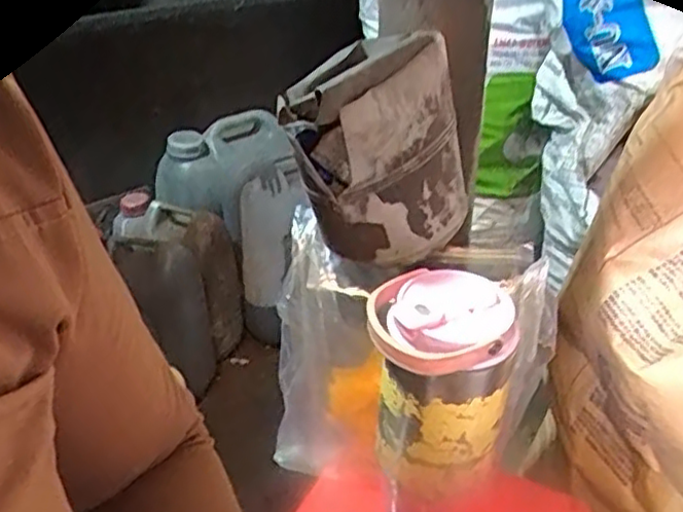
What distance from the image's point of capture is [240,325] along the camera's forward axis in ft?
3.649

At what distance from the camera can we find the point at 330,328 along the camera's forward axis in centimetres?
56.0

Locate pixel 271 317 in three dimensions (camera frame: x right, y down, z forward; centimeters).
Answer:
(-10.4, 9.1, 107.0)

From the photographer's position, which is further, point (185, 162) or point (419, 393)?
point (185, 162)

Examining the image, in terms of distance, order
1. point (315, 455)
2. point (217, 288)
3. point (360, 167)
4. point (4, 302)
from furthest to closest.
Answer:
point (217, 288)
point (315, 455)
point (360, 167)
point (4, 302)

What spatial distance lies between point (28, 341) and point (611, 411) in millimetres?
585

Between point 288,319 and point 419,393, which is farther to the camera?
point 288,319

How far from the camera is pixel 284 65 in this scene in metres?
1.096

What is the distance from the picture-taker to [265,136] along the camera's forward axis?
1.126m

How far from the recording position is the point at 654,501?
643 millimetres

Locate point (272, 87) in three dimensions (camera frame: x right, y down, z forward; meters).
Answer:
(-0.106, -0.258, 1.108)

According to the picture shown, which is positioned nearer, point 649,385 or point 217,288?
point 649,385

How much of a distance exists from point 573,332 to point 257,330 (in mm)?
515

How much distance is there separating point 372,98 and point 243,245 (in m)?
0.626

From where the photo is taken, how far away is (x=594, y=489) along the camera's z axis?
71.3cm

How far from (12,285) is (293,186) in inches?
31.35

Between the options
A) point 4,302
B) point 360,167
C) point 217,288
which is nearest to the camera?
point 4,302

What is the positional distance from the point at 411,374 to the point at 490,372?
1.90 inches

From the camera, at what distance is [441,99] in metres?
0.478

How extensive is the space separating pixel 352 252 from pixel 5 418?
0.326 meters

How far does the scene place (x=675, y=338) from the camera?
62.2 cm

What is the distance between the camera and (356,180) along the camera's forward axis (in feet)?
1.496

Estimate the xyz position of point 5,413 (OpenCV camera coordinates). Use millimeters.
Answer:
(-93, 44, 199)
